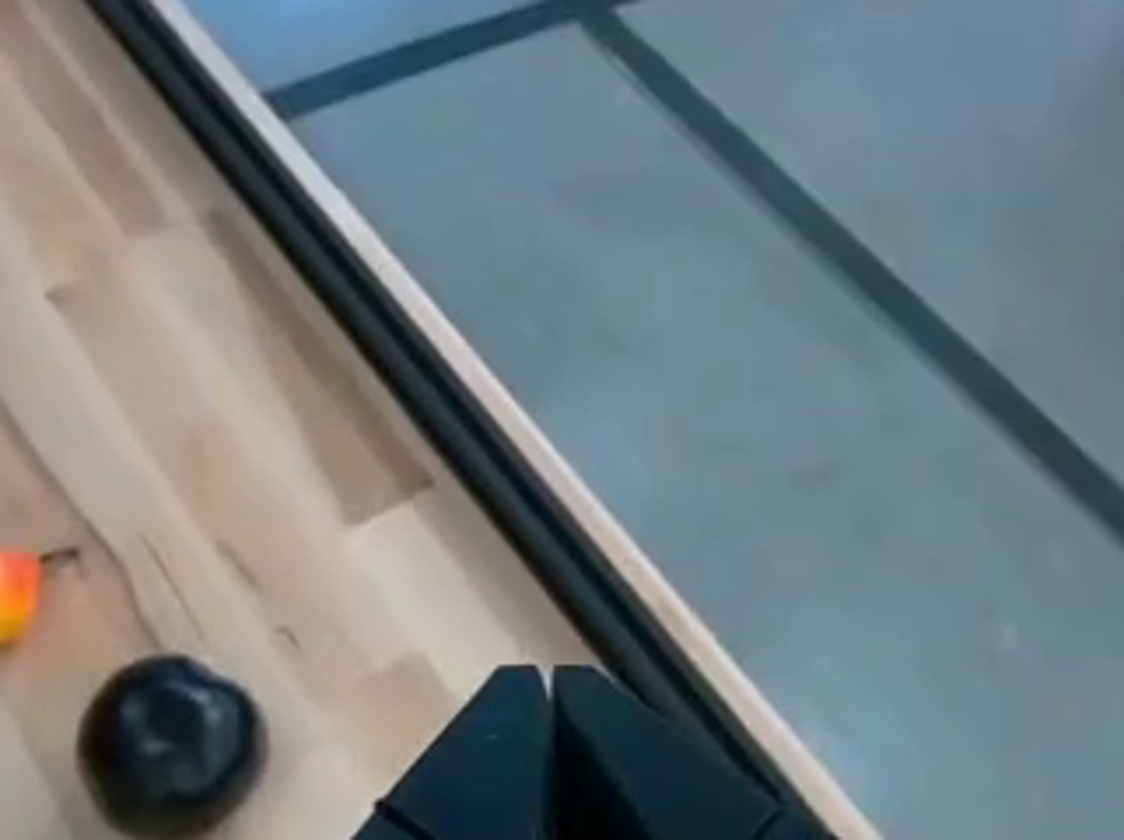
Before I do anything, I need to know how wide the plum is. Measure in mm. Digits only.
54
